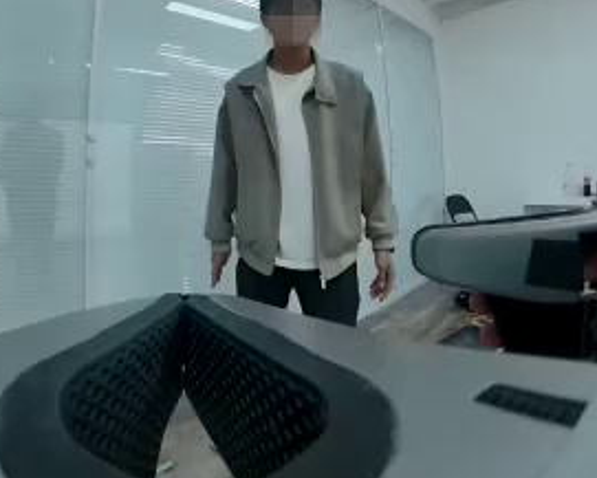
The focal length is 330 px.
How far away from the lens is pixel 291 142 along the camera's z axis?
0.94m

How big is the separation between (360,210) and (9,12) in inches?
56.02

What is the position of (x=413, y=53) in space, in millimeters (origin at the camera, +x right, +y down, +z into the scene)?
(1176, -1632, 2903)

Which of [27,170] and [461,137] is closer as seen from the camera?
[27,170]

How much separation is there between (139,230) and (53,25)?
915 mm

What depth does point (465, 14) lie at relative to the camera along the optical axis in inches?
126.31

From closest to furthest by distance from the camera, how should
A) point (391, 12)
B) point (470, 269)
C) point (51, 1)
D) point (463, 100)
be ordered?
point (470, 269), point (51, 1), point (391, 12), point (463, 100)

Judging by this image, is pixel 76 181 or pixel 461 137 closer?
pixel 76 181

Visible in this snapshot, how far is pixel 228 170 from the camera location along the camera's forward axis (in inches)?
40.31

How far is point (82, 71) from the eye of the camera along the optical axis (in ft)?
3.13

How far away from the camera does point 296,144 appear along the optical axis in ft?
3.08

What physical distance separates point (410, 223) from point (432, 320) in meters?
0.84

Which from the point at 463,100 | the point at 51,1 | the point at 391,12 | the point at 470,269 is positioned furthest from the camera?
the point at 463,100

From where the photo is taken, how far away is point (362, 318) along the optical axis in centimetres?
260.0

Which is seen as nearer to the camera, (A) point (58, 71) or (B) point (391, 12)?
(A) point (58, 71)

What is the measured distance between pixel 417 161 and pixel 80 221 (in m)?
2.76

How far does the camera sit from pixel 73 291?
112.7 centimetres

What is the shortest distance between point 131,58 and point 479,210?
11.618 feet

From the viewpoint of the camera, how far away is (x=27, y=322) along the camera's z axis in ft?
3.33

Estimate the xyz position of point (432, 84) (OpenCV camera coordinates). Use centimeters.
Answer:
(145.0, -145.8, 324.4)

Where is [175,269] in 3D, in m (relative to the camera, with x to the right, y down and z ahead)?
(-0.528, 0.155, 1.436)

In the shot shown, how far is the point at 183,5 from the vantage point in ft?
3.97

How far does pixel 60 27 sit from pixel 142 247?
0.97 metres
